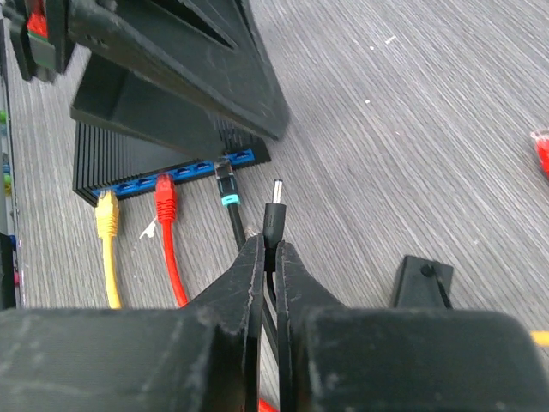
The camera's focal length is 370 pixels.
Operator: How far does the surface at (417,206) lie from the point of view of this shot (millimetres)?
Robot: 243 millimetres.
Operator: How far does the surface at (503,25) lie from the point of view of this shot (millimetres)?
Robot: 294 millimetres.
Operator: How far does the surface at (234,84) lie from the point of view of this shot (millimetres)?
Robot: 133 millimetres.
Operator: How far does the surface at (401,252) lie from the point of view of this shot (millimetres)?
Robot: 232 millimetres.
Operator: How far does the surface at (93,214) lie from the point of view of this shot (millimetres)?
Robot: 281 millimetres.
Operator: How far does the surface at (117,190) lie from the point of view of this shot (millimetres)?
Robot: 268 millimetres.
